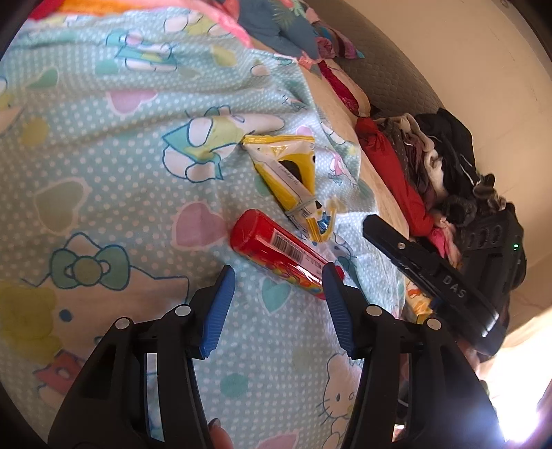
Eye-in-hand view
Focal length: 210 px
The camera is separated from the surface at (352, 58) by 43 in.
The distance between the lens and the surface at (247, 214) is 5 in.
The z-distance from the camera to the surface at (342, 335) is 3 in.
